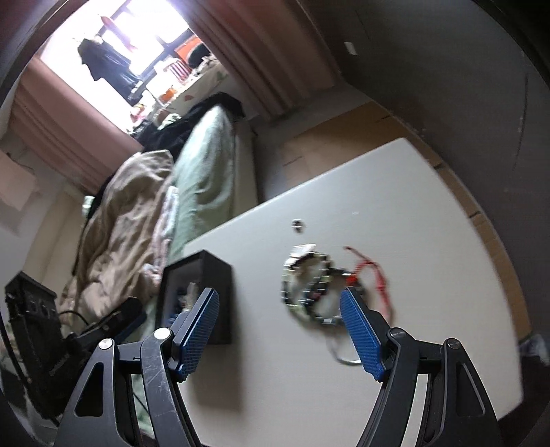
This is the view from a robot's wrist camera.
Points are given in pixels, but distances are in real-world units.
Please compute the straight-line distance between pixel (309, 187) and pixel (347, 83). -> 146.7 cm
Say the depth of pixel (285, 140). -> 121.6 cm
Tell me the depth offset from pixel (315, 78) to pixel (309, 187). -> -86.4 cm
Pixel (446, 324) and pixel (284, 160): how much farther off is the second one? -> 99.5 cm
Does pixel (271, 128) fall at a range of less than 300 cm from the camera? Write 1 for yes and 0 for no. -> 1
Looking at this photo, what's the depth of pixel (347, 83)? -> 119.5 cm
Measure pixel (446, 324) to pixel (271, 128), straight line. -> 155.3 cm
